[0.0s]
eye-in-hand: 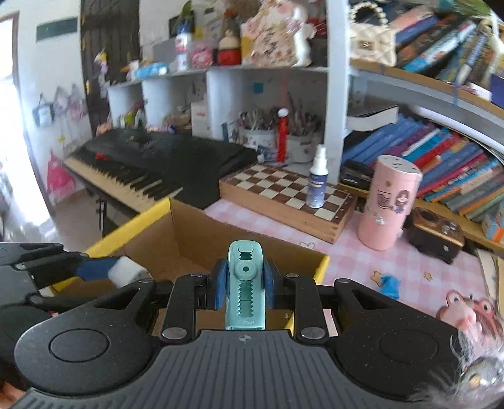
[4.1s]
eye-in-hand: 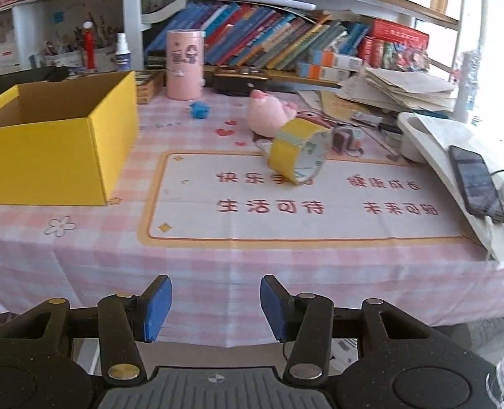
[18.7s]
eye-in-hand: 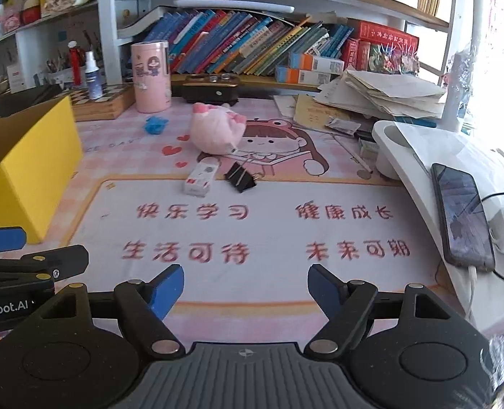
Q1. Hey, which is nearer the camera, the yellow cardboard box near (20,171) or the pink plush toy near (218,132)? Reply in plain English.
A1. The yellow cardboard box is nearer the lens.

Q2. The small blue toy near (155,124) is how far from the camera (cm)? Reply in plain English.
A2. 46.1 centimetres or so.

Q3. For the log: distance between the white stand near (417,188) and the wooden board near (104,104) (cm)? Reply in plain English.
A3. 61.2 centimetres

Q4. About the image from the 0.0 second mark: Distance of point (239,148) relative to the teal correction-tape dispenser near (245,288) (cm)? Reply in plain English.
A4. approx 57.9 centimetres

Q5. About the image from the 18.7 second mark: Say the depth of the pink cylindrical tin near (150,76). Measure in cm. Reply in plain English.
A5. It's roughly 50.2 centimetres from the lens.

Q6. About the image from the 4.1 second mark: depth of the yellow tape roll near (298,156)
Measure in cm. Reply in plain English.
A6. Maybe 38.7 centimetres.

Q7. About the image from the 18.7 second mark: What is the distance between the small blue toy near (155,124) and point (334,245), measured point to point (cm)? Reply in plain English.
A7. It's about 37.3 centimetres.

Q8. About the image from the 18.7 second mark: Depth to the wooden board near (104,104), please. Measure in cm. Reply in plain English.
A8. Somewhere near 50.7 centimetres.

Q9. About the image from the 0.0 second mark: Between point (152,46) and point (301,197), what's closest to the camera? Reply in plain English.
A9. The closer one is point (301,197).

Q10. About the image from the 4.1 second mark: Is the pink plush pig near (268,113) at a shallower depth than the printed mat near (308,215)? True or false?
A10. False.

